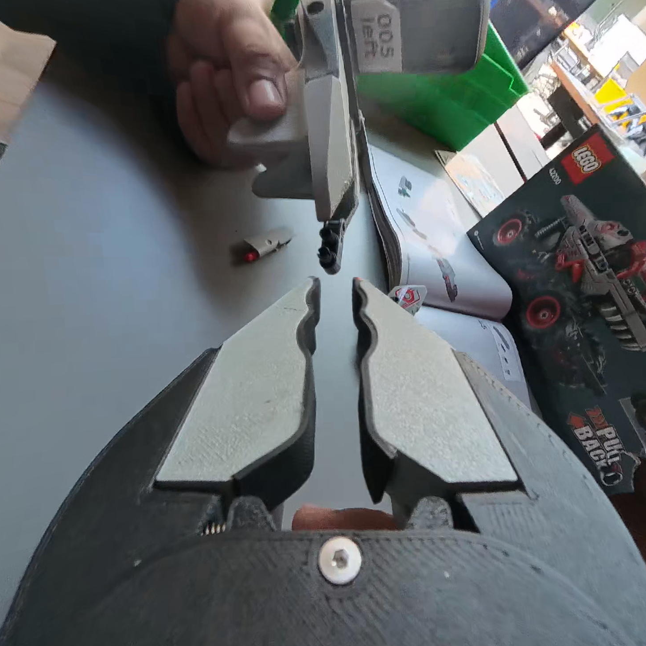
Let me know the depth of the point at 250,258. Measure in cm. approx. 22.0 centimeters
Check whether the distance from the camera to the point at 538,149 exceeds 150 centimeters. no
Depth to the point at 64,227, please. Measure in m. approx. 0.182 meters
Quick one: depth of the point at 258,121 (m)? approx. 0.173 meters
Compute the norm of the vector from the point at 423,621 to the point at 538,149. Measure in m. approx. 0.878 meters
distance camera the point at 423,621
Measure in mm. approx. 45 millimeters
